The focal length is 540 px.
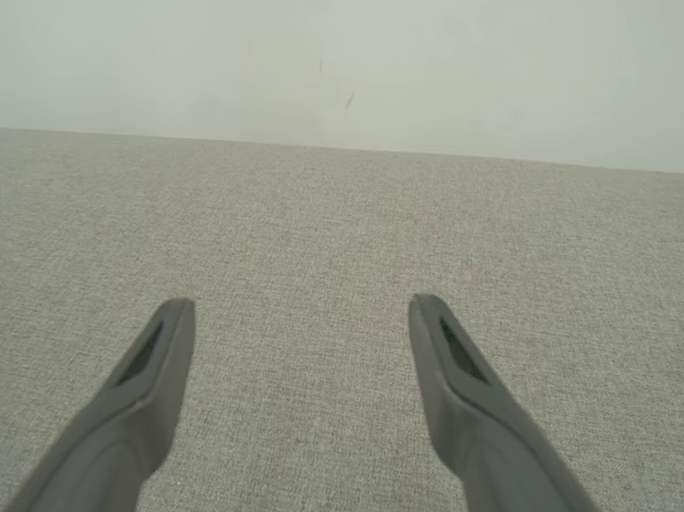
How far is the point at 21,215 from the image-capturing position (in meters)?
0.334

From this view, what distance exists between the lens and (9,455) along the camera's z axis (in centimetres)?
19.3

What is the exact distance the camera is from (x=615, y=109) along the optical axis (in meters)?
0.574

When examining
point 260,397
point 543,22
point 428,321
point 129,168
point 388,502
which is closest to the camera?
point 428,321

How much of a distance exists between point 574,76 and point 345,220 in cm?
37.1

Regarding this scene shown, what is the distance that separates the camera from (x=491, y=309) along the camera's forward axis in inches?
10.20

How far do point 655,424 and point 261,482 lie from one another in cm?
15.3

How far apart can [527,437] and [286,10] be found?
59.9cm

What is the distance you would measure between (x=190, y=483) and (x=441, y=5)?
1.727 ft

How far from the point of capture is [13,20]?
654 millimetres

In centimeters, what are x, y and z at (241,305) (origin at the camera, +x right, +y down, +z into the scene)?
(-4.9, 2.4, 25.9)

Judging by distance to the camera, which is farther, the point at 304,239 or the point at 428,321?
the point at 304,239

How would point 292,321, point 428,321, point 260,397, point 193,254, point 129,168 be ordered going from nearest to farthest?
point 428,321 < point 260,397 < point 292,321 < point 193,254 < point 129,168

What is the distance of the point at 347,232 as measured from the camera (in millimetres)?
318

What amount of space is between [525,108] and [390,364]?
451 millimetres

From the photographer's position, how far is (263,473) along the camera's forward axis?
188 mm

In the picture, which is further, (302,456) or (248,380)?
(248,380)

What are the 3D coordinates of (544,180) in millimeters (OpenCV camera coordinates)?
(148, -55, 403)

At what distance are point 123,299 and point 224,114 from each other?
443 millimetres

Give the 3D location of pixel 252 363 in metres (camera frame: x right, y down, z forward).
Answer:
(-0.039, 0.047, 0.229)

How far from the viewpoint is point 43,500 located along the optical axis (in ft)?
0.209

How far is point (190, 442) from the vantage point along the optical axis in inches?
7.77

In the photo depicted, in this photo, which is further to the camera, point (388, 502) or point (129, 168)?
point (129, 168)
